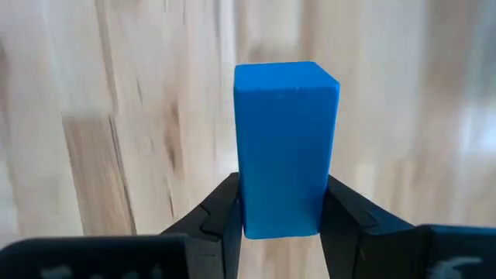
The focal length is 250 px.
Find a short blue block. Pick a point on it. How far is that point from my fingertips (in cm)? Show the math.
Where the fingertips would meet: at (277, 183), depth ≈ 10.9 cm
Short blue block: at (287, 92), depth ≈ 6.9 cm
Forward = object depth − fingertip depth = 6.9 − 10.9 = -4.0 cm
Right of the fingertips ≈ -0.1 cm
Down from the fingertips ≈ -3.2 cm
Straight-line distance = √(forward² + right² + down²) = √((-4.0)² + (-0.1)² + (-3.2)²) = 5.1 cm
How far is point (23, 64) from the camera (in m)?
0.178
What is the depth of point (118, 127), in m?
0.187
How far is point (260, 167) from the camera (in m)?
0.081
